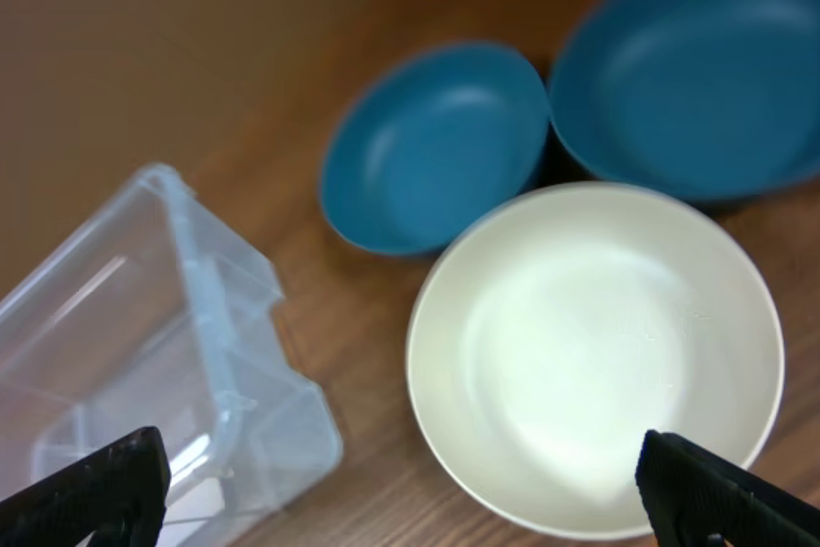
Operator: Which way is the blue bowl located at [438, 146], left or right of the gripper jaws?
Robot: right
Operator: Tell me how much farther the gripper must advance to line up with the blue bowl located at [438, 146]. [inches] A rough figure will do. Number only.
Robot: 15
